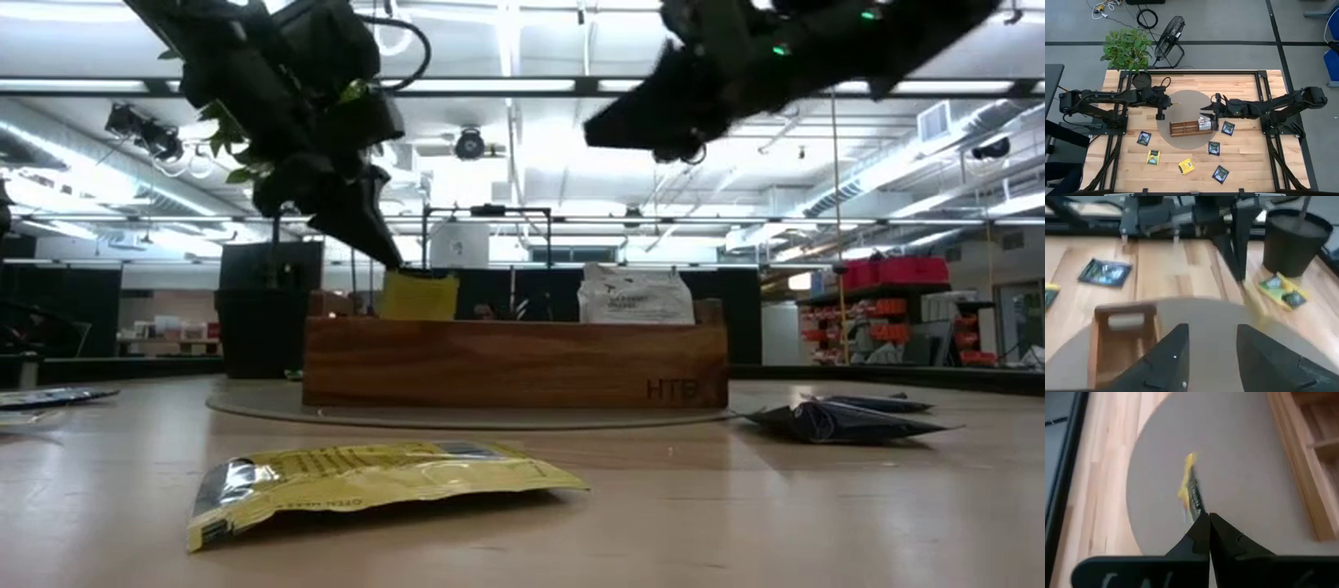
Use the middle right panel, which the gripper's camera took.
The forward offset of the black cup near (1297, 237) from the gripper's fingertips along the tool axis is 348 millimetres.
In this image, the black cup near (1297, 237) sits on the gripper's right.
